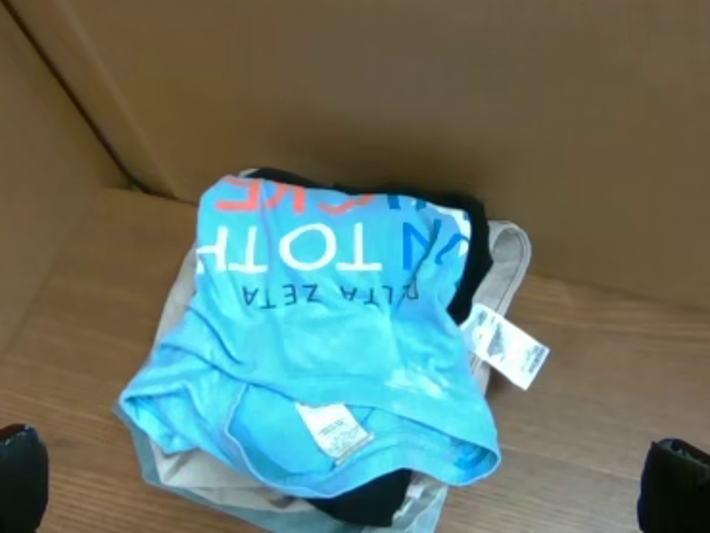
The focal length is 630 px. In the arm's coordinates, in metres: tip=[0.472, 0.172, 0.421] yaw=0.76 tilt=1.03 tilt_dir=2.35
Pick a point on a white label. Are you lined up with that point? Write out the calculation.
White label: pixel (338, 434)
Spot straight below the gripper: below the image
Offset right in the image ≈ -0.013 m
Offset up in the image ≈ 0.083 m
Image right, in the arm's axes = (cos(yaw), sin(yaw)) = (cos(0.76), sin(0.76)) = (0.725, 0.689)
Image up, in the arm's axes = (-sin(yaw), cos(yaw)) = (-0.689, 0.725)
Move = offset right × image right + offset up × image up = -0.013 × (0.725, 0.689) + 0.083 × (-0.689, 0.725) = (-0.067, 0.051) m
Goal = tip + move = (0.472, 0.172) + (-0.067, 0.051) = (0.405, 0.223) m
Distance to move = √((-0.067)² + 0.051²) = 0.084 m
Lined up (within 0.02 m)? 0.084 ≥ 0.02, so no
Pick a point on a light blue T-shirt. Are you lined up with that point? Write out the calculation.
Light blue T-shirt: pixel (317, 326)
Spot straight below the gripper: below the image
Offset right in the image ≈ -0.029 m
Offset up in the image ≈ 0.153 m
Image right, in the arm's axes = (cos(yaw), sin(yaw)) = (cos(0.76), sin(0.76)) = (0.725, 0.689)
Image up, in the arm's axes = (-sin(yaw), cos(yaw)) = (-0.689, 0.725)
Move = offset right × image right + offset up × image up = -0.029 × (0.725, 0.689) + 0.153 × (-0.689, 0.725) = (-0.126, 0.091) m
Goal = tip + move = (0.472, 0.172) + (-0.126, 0.091) = (0.346, 0.263) m
Distance to move = √((-0.126)² + 0.091²) = 0.155 m
Lined up (within 0.02 m)? 0.155 ≥ 0.02, so no
